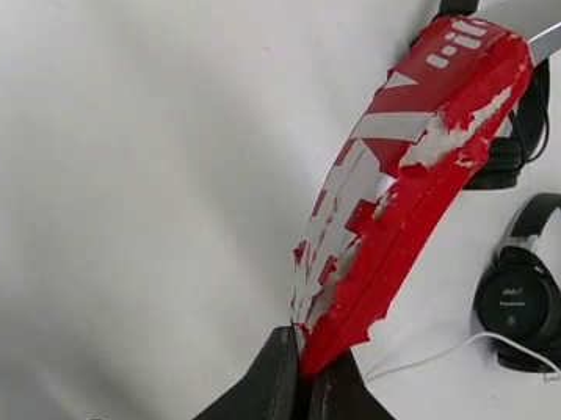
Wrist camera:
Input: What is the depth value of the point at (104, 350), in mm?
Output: Around 328 mm.
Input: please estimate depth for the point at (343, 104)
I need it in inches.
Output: The point at (343, 104) sits about 15.5 in away.
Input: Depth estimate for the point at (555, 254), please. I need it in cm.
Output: Estimated at 59.3 cm.
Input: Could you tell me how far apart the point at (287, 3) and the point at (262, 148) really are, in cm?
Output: I get 8.0 cm.
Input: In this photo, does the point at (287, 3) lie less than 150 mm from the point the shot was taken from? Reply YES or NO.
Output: NO.
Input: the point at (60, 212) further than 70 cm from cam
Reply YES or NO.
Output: NO.
